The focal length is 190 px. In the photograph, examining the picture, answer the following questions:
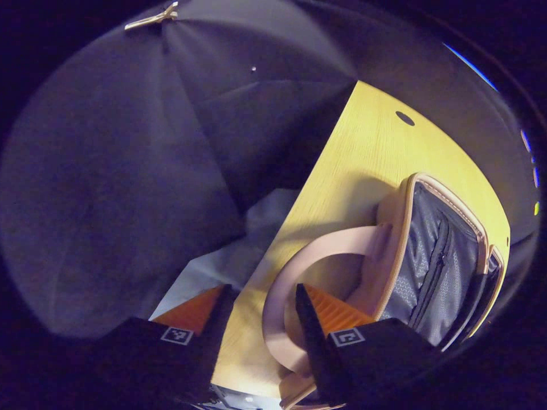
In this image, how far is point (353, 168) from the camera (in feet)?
0.703

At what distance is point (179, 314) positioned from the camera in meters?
0.077

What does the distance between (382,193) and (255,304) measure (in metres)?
0.203

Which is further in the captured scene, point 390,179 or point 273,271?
point 390,179

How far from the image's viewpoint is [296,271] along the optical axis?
0.115 metres

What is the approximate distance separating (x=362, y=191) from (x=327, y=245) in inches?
4.51

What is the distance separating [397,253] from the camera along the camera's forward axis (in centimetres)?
10.1

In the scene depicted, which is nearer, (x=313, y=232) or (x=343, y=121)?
(x=313, y=232)

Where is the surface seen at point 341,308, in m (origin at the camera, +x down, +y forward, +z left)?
(0.071, 0.089, -0.043)

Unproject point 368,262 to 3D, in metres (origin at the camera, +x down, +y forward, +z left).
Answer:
(0.057, 0.137, -0.084)

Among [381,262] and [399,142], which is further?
[399,142]

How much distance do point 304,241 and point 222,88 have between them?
1.178 feet

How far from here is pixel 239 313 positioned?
0.450 feet

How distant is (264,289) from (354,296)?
0.082 metres

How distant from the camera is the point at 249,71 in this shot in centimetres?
29.6

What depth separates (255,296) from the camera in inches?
5.70

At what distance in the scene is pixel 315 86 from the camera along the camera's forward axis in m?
0.390

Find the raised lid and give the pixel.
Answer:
[437, 267]

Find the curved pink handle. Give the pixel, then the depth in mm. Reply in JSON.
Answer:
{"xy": [301, 267], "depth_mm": 116}
